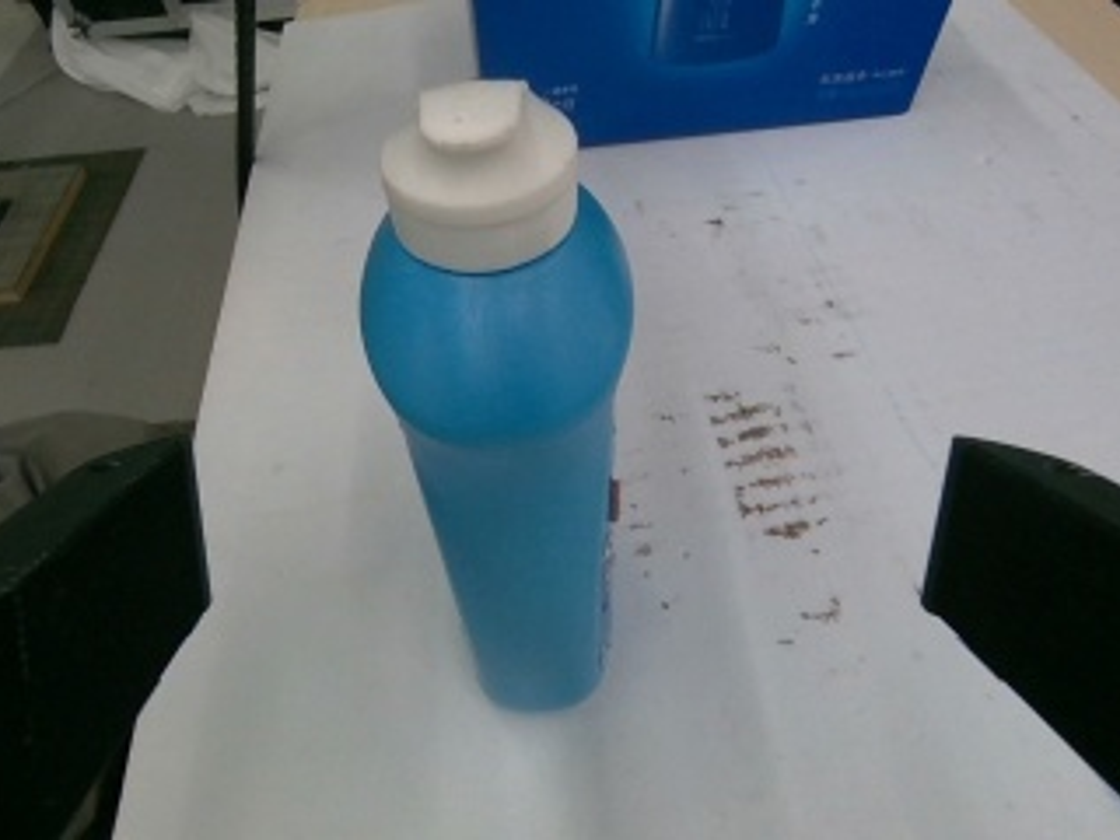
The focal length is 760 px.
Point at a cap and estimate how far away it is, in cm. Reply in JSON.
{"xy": [474, 166], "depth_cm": 11.1}
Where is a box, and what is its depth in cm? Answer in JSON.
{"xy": [656, 68], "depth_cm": 40.5}
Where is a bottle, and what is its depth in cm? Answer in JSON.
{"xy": [495, 292], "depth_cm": 12.5}
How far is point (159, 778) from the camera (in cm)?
24.8
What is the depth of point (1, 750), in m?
0.058
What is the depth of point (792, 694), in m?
0.246
